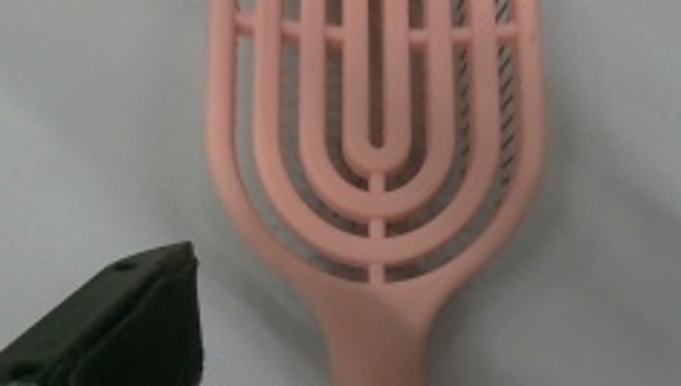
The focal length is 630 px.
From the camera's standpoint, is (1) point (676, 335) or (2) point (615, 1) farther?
(2) point (615, 1)

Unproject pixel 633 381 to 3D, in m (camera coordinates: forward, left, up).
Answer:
(0.154, -0.076, -0.049)

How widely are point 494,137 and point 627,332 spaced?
0.07 metres

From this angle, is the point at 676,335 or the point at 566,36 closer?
the point at 676,335

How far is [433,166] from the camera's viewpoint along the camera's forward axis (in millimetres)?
137

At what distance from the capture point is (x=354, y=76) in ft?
0.46

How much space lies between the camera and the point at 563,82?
17.5 centimetres

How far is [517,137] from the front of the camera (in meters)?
0.14

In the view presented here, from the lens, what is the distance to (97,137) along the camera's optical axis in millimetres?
170

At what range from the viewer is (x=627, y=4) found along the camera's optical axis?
0.18m

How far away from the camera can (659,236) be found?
0.16 metres

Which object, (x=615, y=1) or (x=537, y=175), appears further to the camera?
(x=615, y=1)

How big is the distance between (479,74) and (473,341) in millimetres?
67

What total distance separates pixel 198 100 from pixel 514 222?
0.09 metres

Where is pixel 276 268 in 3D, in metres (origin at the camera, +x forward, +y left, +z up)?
(0.134, 0.013, -0.016)

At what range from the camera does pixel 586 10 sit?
0.18m

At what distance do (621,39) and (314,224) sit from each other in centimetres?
11.0

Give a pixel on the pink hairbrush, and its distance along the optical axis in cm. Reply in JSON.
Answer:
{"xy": [375, 114], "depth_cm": 14.1}
